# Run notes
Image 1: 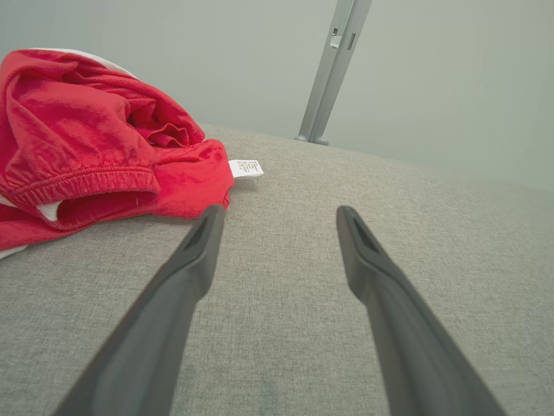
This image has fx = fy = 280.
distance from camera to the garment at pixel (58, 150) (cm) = 16.4
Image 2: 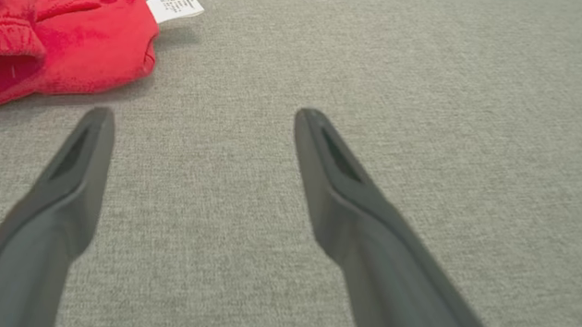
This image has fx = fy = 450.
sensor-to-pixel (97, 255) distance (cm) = 17.2
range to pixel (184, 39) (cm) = 27.8
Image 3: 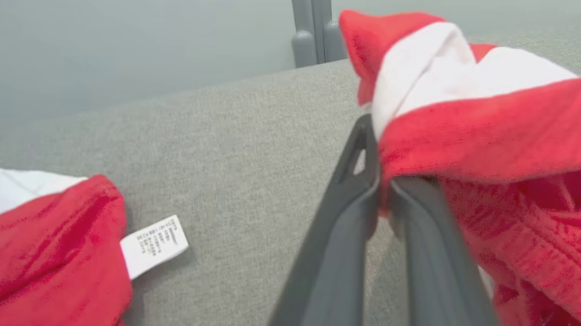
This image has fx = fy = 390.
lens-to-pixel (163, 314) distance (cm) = 23.0
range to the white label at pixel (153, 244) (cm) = 23.5
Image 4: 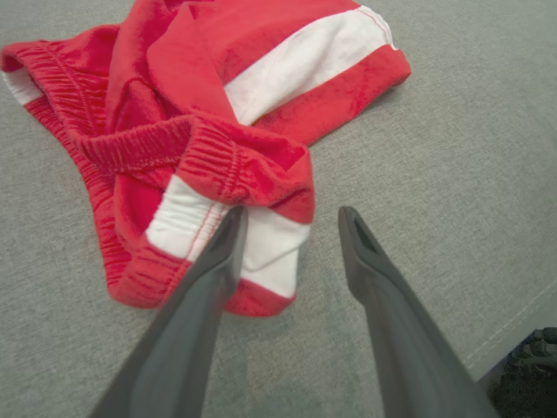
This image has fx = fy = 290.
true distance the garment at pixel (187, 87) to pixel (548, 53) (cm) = 34.0
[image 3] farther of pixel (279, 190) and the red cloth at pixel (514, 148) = pixel (279, 190)
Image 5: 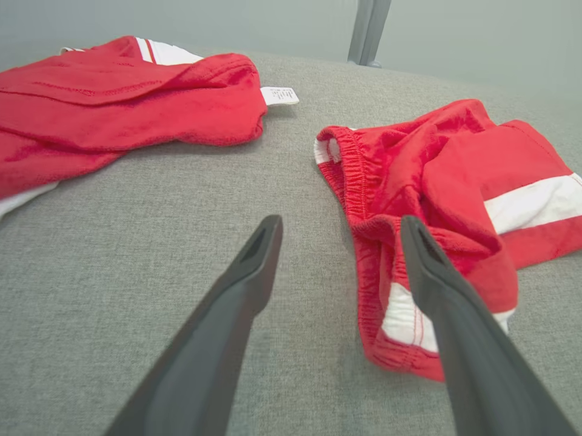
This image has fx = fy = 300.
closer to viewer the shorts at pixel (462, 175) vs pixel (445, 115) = shorts at pixel (462, 175)
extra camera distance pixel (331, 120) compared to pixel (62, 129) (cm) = 6.8
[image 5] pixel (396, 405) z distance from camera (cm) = 15.8
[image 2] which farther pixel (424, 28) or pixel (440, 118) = pixel (424, 28)
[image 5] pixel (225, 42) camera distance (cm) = 66.0
